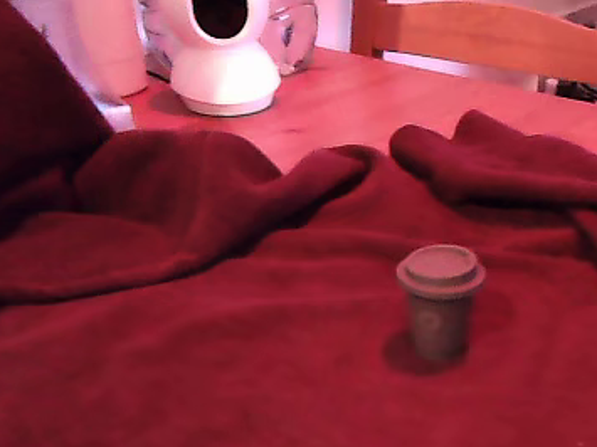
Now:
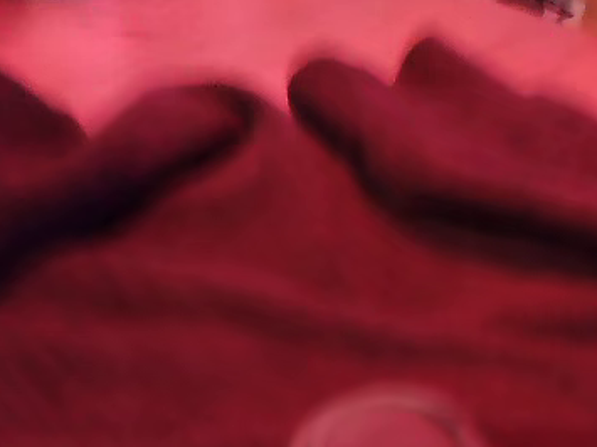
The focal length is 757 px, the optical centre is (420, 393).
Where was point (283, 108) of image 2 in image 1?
[387, 156]
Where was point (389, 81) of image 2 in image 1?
[448, 137]
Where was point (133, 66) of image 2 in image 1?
[296, 148]
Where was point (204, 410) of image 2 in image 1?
[355, 287]
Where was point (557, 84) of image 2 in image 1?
[564, 136]
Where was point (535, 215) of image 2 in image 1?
[527, 193]
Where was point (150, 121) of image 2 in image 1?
[317, 165]
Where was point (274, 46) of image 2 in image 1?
[379, 130]
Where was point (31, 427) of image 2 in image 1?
[276, 295]
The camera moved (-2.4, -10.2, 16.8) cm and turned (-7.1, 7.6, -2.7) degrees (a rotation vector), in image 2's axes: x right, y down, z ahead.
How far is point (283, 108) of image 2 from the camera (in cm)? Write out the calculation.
Same point in image 1: (387, 156)
Lens distortion: small
With the camera's turn undone = (387, 156) rotated by (7.1, -7.6, 2.7) degrees = (295, 40)
Disparity in y = 40 - 108 = -68 px
Pixels from centre = 40 - 393 = -353 px
Depth = (focal length * move down - pixels from centre * move ahead) / disparity = (757 * (-10.2) - (-353) * 16.8) / (-68) = (-7721.4 - (-5930.4)) / (-68) = -1791 / (-68) = 26.3 cm
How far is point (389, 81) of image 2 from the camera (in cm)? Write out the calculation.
Same point in image 1: (448, 137)
Lens distortion: small
With the camera's turn undone = (448, 137) rotated by (7.1, -7.6, 2.7) degrees = (361, 26)
Disparity in y = 26 - 81 = -55 px
Pixels from centre = 26 - 393 = -367 px
Depth = (focal length * move down - pixels from centre * move ahead) / disparity = (757 * (-10.2) - (-367) * 16.8) / (-55) = (-7721.4 - (-6165.6)) / (-55) = -1555.8 / (-55) = 28.3 cm
